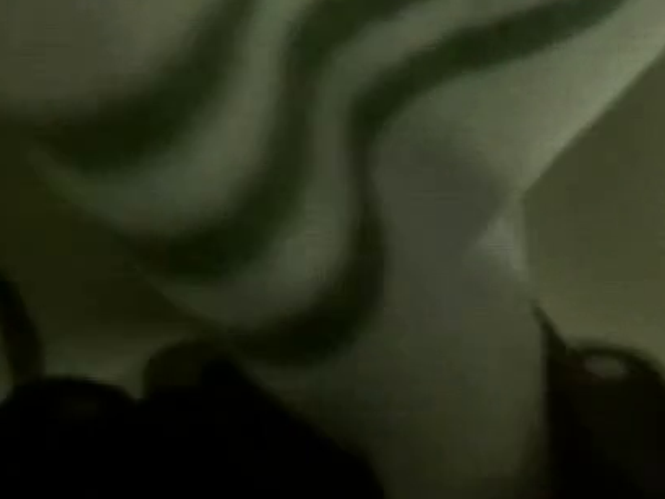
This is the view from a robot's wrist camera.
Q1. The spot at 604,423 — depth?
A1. Estimated at 12.2 centimeters.

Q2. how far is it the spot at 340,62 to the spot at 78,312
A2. ~4.4 centimeters

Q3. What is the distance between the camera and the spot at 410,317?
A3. It's about 12.1 centimeters away.

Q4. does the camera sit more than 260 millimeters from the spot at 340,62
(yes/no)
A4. No

